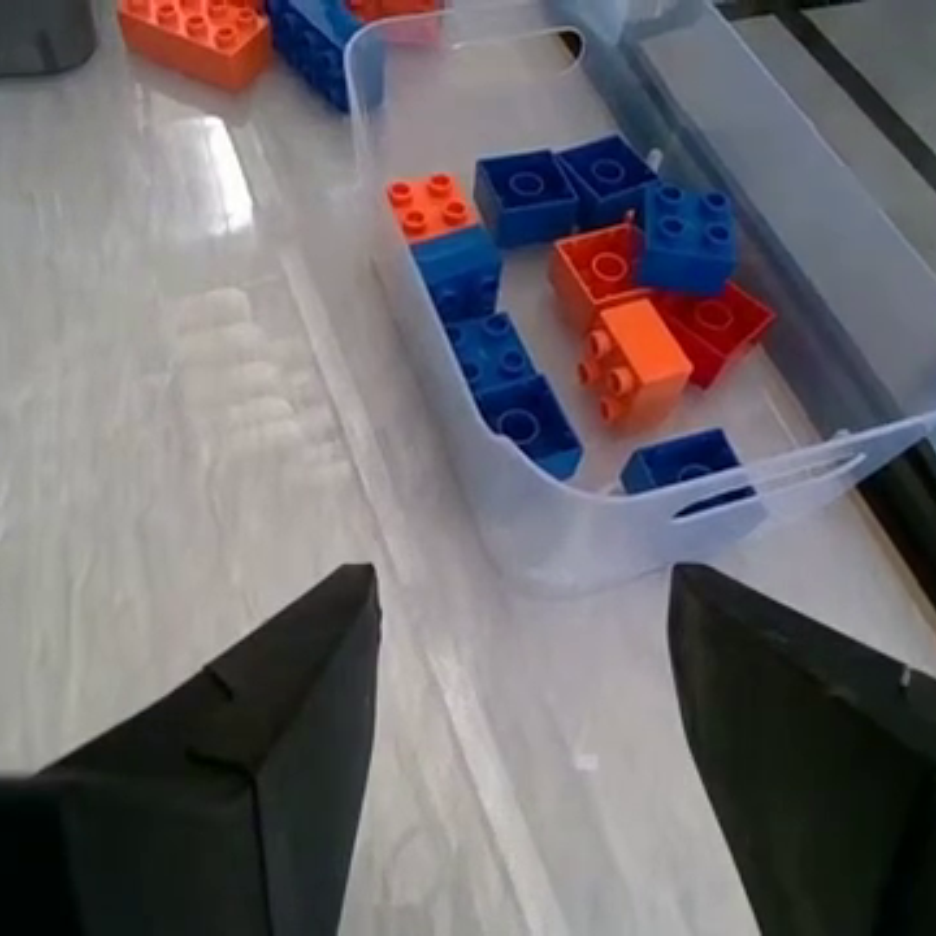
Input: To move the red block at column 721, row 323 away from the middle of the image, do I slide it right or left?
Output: right
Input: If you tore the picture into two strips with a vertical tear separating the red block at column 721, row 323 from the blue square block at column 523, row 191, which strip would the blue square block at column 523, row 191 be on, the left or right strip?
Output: left
